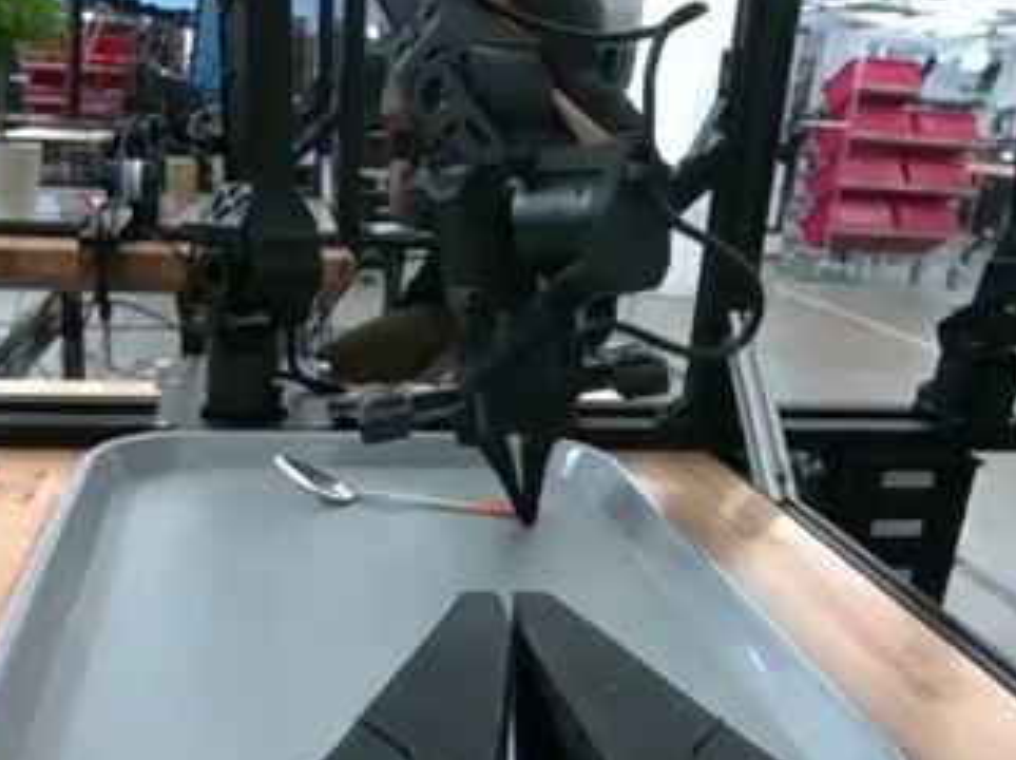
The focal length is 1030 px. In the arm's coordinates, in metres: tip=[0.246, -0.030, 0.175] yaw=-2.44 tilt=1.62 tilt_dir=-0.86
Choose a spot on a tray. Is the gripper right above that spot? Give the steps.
Tray: pixel (229, 603)
Where the gripper would land: below the picture
Gap right in the picture: about -0.105 m
Gap up in the picture: about 0.385 m
Picture right, in the arm's axes = (cos(yaw), sin(yaw)) = (cos(-2.44), sin(-2.44)) = (-0.764, -0.645)
Picture up, in the arm's axes = (-sin(yaw), cos(yaw)) = (0.645, -0.764)
Move = gap right * picture right + gap up * picture up = -0.105 * (-0.764, -0.645) + 0.385 * (0.645, -0.764) = (0.329, -0.226) m
New position = tip + move = (0.246, -0.030) + (0.329, -0.226) = (0.575, -0.256) m
Distance to move = sqrt(0.329^2 + (-0.226)^2) = 0.399 m
Lined up (within 0.02 m)? 0.399 >= 0.02, so no
